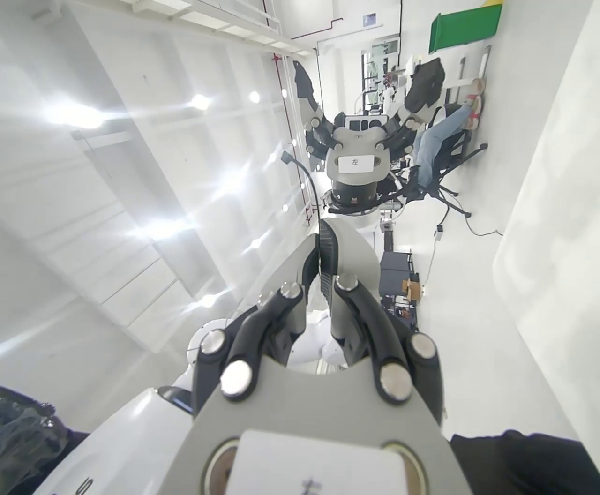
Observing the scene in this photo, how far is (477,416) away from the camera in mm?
1732

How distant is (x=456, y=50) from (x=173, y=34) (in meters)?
4.212

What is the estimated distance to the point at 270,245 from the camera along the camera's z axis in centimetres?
553.4

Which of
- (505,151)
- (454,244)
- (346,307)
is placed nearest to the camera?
(346,307)

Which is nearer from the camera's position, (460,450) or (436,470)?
(436,470)

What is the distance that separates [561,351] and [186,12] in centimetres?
534.8

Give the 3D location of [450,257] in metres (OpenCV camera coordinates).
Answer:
(1.663, 0.327, 2.620)

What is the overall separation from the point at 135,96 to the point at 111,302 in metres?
2.878

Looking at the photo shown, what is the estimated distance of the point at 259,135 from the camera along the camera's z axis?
5087mm

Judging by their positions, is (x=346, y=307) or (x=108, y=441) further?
(x=108, y=441)

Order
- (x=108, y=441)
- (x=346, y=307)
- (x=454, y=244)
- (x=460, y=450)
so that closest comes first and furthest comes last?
(x=346, y=307)
(x=108, y=441)
(x=460, y=450)
(x=454, y=244)

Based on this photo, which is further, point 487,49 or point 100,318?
point 100,318

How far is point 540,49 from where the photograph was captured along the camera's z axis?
122.1 cm

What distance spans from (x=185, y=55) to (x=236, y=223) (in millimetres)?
3031

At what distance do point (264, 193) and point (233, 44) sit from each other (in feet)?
10.343

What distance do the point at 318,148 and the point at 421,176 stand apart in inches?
89.73

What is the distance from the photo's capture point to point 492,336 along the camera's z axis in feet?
5.298

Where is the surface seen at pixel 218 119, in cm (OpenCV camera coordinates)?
(-196.3, -220.9, 410.3)

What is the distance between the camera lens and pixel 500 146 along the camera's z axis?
5.320 feet

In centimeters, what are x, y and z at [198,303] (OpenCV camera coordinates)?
(-220.2, 133.2, 385.7)

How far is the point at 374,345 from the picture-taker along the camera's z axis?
0.217ft

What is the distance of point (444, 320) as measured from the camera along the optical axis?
2.678 m

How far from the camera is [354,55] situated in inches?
218.64
